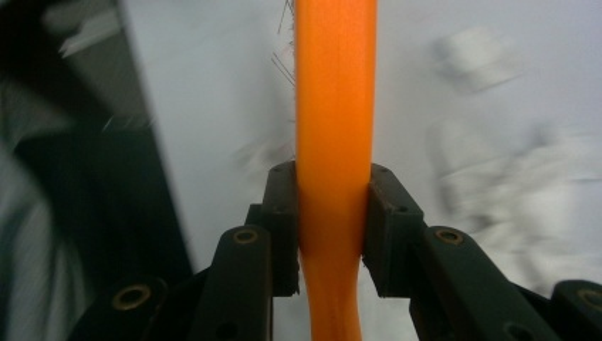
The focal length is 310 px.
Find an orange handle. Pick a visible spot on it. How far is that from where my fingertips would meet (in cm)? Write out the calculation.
Where the fingertips would meet: at (324, 188), depth ≈ 11.2 cm
Orange handle: at (335, 23), depth ≈ 7.8 cm
Forward = object depth − fingertip depth = 7.8 − 11.2 = -3.4 cm
Right of the fingertips ≈ 0.0 cm
Down from the fingertips ≈ -4.4 cm
Distance = √(forward² + right² + down²) = √((-3.4)² + 0.0² + (-4.4)²) = 5.6 cm
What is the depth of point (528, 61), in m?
0.22
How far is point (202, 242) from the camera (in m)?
0.22
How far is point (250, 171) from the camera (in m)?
0.22
